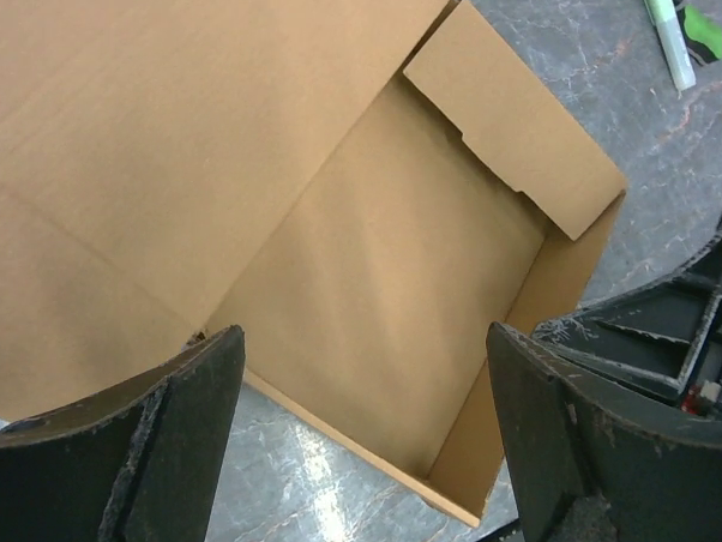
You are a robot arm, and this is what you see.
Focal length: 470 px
farther target (the spot at [703, 148], the box seen at [160, 146])	The spot at [703, 148]
dist the box seen at [160, 146] to the spot at [151, 355]	8.4 cm
distance from camera to the spot at [395, 485]	30.1 cm
camera distance the spot at [542, 155] minus the spot at [151, 355]	13.2 cm
measured distance the spot at [325, 414] to the spot at [542, 155]	22.5 cm
